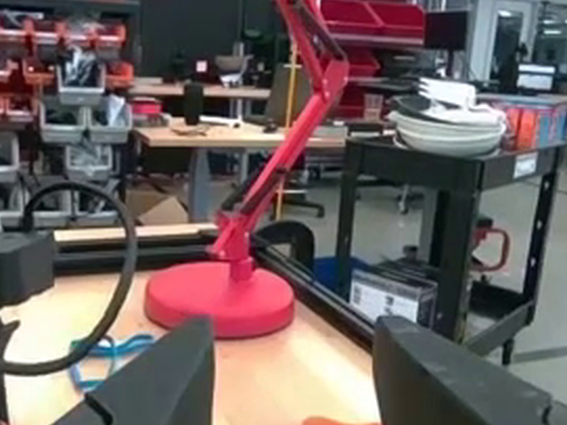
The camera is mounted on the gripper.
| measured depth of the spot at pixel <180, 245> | 808 millimetres |
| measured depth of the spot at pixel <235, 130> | 2624 millimetres |
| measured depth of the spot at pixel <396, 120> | 2054 millimetres |
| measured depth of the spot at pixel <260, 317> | 608 millimetres |
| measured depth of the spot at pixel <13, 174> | 2142 millimetres |
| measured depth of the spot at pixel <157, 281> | 657 millimetres |
